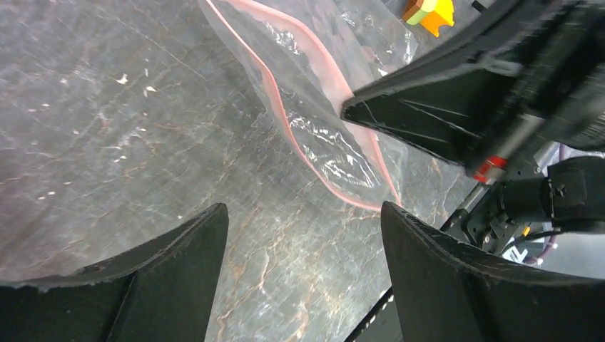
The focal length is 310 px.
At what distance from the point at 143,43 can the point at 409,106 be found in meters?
0.272

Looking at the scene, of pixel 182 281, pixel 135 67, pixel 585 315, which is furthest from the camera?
pixel 135 67

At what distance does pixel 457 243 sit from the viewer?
9.5 cm

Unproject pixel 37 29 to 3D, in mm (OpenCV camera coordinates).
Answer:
(-241, -128, 274)

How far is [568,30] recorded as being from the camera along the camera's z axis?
0.124m

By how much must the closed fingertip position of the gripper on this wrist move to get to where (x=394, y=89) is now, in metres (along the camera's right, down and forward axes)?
(0.052, -0.065, 0.025)

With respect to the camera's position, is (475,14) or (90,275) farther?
(475,14)

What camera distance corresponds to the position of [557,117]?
0.465 ft

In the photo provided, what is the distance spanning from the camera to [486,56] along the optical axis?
0.143 m

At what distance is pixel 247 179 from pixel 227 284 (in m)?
0.105

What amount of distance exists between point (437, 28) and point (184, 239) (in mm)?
490

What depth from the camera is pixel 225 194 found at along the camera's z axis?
0.312 m

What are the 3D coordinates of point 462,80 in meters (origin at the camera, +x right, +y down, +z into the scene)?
(0.080, -0.047, 0.158)

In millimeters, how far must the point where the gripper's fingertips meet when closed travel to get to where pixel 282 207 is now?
185

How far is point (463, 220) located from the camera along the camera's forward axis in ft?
1.397

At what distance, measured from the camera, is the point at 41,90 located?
10.49 inches

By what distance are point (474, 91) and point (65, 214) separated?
0.318 m

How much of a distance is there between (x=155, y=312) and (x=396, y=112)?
0.519 ft

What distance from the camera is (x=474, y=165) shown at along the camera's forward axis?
6.92 inches

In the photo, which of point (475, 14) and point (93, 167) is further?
point (475, 14)

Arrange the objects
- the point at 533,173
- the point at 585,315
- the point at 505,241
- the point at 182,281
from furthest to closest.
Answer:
the point at 533,173, the point at 505,241, the point at 182,281, the point at 585,315

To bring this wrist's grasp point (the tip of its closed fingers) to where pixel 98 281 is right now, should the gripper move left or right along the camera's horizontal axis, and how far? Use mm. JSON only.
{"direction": "left", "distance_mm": 39}

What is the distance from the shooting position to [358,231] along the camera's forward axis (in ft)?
1.188

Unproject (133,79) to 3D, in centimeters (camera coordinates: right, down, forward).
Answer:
(-16.9, -9.0, 29.7)

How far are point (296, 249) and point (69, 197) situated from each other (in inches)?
8.36

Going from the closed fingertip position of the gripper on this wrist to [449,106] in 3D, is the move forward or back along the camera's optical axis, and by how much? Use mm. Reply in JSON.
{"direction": "forward", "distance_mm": 23}

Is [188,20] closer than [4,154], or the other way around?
[4,154]
